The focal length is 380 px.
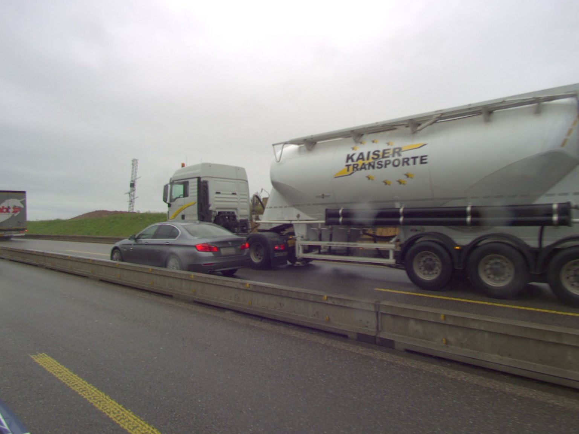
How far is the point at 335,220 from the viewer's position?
32.5 feet

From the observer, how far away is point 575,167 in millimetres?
6355

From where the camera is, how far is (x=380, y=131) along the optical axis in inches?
359

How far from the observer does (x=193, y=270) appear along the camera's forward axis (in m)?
8.45

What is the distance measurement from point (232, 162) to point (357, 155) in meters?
4.92

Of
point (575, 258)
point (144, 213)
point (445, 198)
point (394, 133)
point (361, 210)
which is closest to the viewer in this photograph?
point (575, 258)

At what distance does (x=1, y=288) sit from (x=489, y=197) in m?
10.6

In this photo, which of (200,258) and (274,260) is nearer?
(274,260)

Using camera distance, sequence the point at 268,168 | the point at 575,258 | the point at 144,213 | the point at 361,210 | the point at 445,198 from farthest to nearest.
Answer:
the point at 144,213 → the point at 268,168 → the point at 361,210 → the point at 445,198 → the point at 575,258

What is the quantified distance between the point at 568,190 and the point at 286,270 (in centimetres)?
521

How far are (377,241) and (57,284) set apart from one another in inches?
308

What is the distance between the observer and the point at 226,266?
769 centimetres

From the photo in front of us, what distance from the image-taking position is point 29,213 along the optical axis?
30.8m

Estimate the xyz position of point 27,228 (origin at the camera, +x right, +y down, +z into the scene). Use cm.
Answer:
(-2135, 92, 3066)

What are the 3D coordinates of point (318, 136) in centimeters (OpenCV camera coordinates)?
(75, -206, 981)

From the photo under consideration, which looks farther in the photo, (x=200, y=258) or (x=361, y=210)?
(x=361, y=210)

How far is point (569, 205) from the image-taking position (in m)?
6.51

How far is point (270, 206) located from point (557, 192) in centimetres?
896

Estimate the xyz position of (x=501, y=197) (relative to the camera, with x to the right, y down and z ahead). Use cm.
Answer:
(406, -37, 718)

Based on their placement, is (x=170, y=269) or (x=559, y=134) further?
(x=170, y=269)

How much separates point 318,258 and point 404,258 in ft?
7.51

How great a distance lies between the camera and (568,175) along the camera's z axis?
6.44 m

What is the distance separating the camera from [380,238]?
9140 mm
